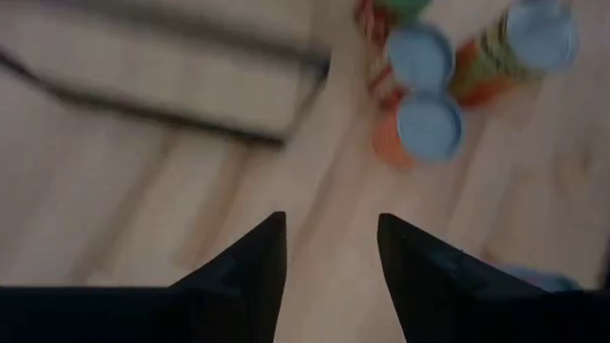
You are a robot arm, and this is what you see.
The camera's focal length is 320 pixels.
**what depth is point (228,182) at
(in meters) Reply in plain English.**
From the lens, point (228,182) is about 0.291 m away.

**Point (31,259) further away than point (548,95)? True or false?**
False.

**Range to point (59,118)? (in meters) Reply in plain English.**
From the lens, point (59,118) is about 0.271 m away.

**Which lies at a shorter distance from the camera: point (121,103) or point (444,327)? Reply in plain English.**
Checking point (121,103) against point (444,327), the one with less depth is point (444,327).

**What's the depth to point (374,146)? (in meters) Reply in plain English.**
The depth of point (374,146) is 0.319 m.

